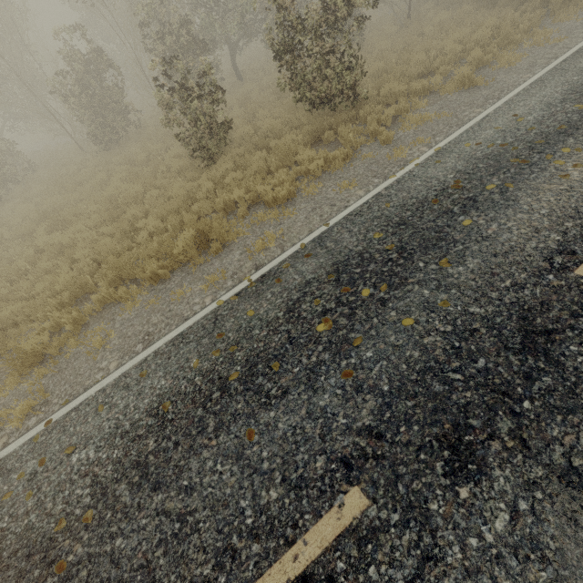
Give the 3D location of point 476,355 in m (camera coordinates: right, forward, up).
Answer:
(2.01, 3.17, -0.70)

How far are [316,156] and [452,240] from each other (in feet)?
15.1

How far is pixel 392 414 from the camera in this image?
3.03 metres

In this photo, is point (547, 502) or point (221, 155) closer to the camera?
point (547, 502)

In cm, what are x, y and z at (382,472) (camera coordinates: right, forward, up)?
(85, 273, -169)

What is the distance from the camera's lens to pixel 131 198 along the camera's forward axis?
9766 millimetres

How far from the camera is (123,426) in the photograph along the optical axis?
13.2 ft

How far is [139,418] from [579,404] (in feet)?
16.2

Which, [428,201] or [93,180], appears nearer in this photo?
[428,201]

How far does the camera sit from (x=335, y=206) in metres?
6.38

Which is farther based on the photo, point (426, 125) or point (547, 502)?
point (426, 125)

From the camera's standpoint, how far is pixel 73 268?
8148 millimetres

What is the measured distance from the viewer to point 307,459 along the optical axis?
118 inches

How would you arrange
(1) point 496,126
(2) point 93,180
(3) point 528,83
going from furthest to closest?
(2) point 93,180 > (3) point 528,83 > (1) point 496,126

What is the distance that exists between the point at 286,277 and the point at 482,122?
5.80 meters

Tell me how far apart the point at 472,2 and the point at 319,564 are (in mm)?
20120

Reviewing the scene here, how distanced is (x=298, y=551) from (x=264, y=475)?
2.26ft

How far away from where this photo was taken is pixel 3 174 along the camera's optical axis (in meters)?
15.6

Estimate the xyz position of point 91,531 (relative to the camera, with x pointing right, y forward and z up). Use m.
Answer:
(-2.19, 3.19, -2.63)

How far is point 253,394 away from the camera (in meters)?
3.69

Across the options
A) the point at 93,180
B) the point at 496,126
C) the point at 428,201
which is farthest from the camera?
the point at 93,180

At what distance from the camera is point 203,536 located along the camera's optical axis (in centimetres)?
283

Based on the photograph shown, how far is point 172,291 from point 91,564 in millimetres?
4135
